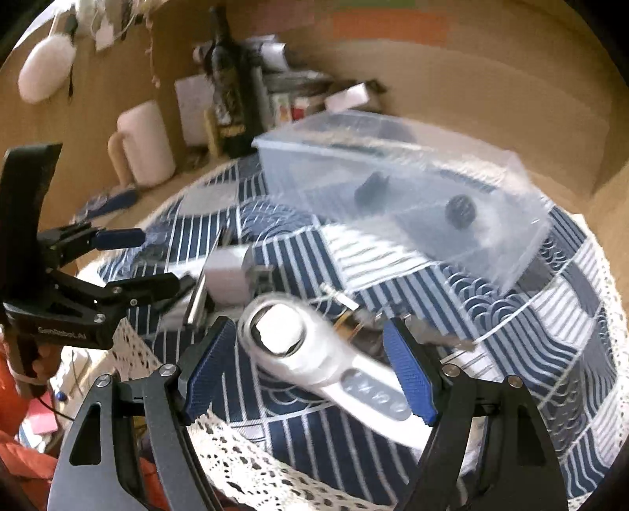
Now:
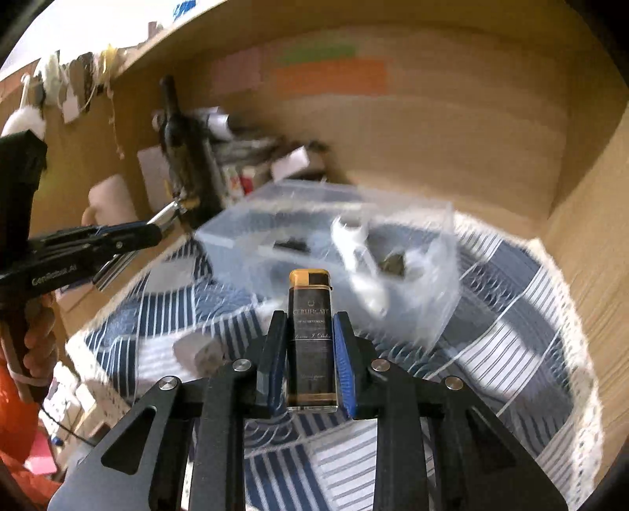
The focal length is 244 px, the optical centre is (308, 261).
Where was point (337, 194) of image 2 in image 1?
[400, 129]
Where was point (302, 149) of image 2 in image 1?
[361, 86]
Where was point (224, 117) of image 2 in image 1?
[280, 45]
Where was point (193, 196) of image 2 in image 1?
[237, 123]
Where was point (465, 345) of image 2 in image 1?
[534, 293]
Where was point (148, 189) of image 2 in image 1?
[182, 119]
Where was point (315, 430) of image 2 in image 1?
hidden
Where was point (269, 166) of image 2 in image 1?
[324, 99]
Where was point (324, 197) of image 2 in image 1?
[381, 134]
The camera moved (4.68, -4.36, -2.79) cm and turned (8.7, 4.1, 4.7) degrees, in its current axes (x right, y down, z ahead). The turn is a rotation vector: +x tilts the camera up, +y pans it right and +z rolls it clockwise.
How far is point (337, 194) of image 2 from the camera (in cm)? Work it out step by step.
In image 1: (400, 129)
Lens distortion: too large to triangulate
Depth ~ 32.8 cm
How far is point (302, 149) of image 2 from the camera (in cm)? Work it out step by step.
In image 1: (361, 86)
Lens distortion: too large to triangulate
Depth ~ 35.7 cm
